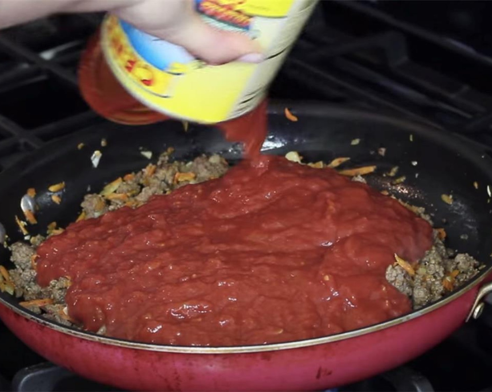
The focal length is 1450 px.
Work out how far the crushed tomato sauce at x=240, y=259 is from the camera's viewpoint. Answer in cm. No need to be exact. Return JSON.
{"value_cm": 83}
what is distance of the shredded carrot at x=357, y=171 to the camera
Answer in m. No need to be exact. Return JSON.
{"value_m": 0.96}
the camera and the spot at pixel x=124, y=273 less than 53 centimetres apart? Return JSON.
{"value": false}
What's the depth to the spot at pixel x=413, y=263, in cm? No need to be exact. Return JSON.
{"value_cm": 86}
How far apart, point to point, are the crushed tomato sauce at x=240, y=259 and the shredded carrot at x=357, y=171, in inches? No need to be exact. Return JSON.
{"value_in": 6}
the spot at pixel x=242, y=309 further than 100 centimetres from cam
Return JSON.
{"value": false}
